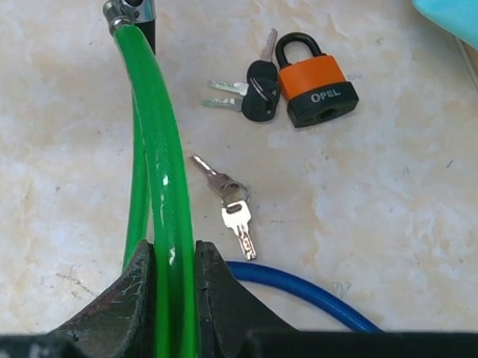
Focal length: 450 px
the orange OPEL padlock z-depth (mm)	306
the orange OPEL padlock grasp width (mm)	43
